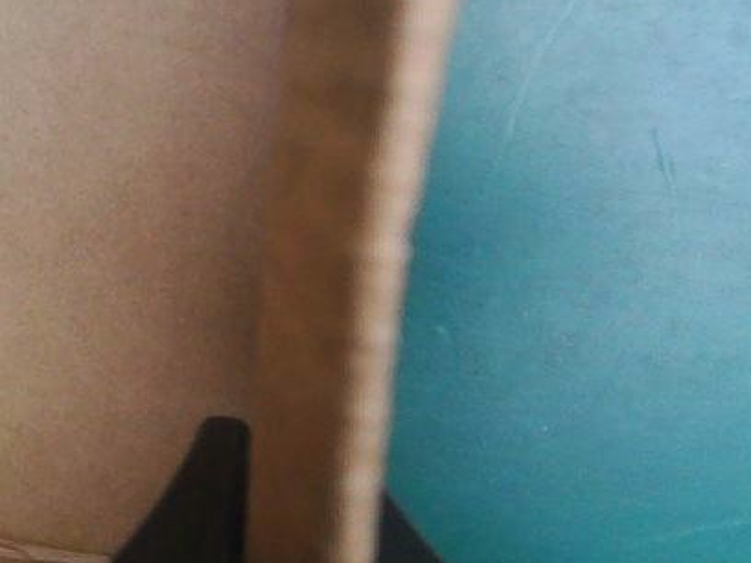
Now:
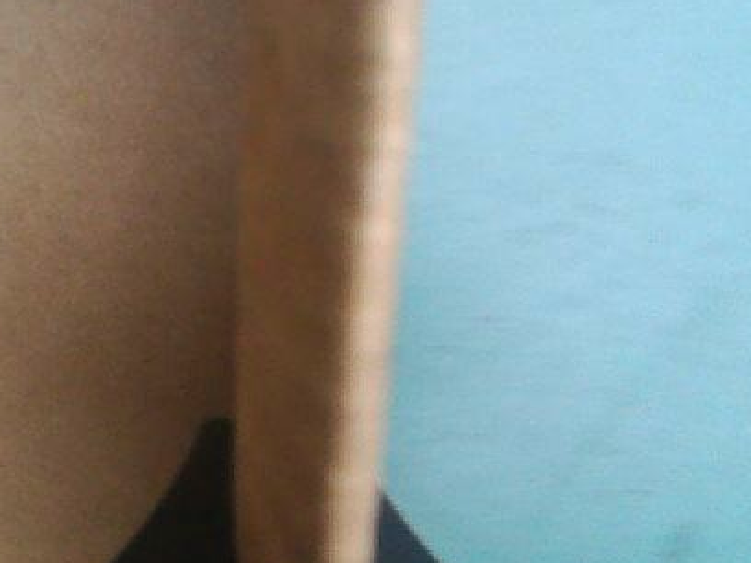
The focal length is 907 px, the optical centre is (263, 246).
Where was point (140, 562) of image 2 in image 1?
on the gripper
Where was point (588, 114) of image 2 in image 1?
out of view
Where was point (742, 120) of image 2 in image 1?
out of view
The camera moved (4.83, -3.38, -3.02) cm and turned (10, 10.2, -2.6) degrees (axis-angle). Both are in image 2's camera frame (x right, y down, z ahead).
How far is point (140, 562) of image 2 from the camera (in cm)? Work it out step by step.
Match in image 1: it moves with the camera, so can't triangulate
Depth ≈ 8.4 cm
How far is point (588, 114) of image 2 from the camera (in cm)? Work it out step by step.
Match in image 1: out of view, so can't triangulate
Depth ≈ 18.6 cm
